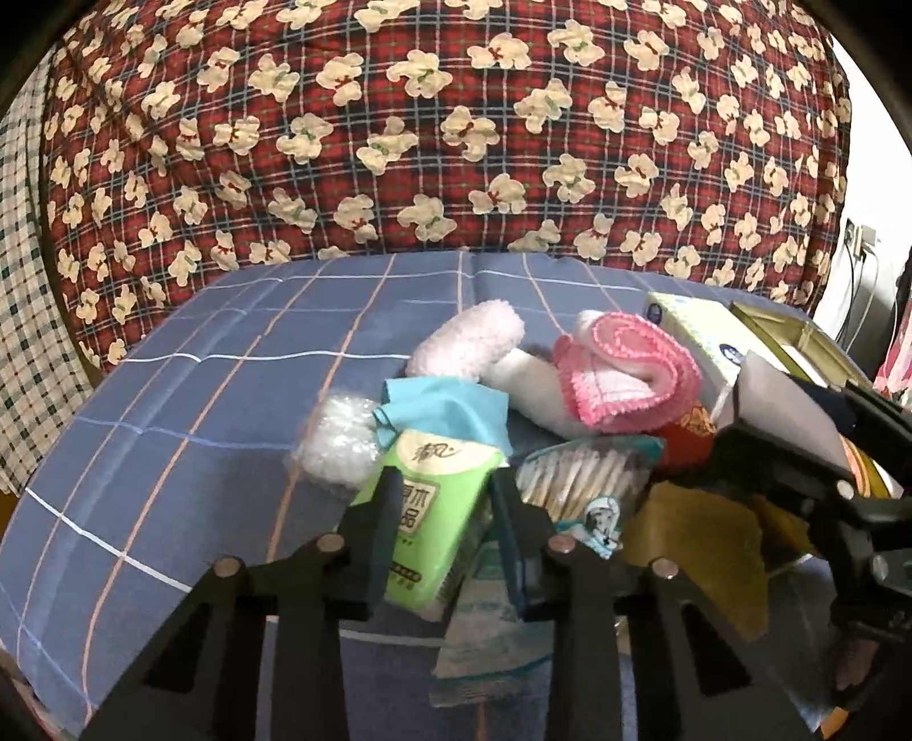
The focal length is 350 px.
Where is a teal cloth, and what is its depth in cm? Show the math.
Location: (450, 408)
Opposite edges: (376, 409), (507, 419)
Apparent size = sqrt((507 - 376)**2 + (419 - 409)**2) = 131 px
Physical size ~ 6.4 cm
Depth = focal length * physical size / apparent size = 350 * 6.4 / 131 = 17.1 cm
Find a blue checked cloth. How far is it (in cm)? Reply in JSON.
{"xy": [170, 411], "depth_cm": 19.7}
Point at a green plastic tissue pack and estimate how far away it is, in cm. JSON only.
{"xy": [432, 502], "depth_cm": 11.0}
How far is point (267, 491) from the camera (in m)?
0.156
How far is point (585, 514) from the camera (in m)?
0.106
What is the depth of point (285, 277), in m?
0.403
